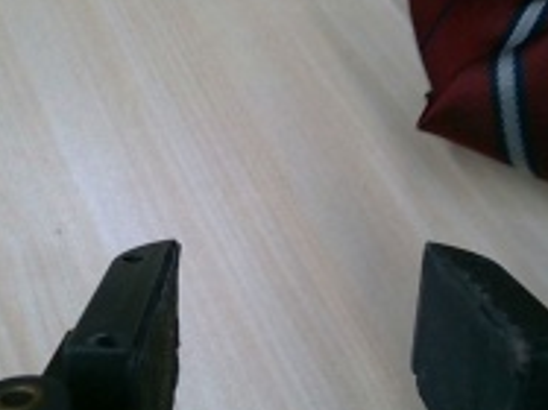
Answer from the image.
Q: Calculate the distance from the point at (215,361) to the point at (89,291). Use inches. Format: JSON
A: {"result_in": 1.8}
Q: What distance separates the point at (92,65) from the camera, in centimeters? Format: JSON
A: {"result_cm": 20.5}
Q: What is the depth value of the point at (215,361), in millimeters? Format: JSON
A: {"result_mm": 174}
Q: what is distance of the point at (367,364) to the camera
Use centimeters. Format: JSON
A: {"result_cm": 16.6}
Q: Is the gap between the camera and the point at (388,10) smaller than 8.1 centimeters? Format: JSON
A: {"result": false}
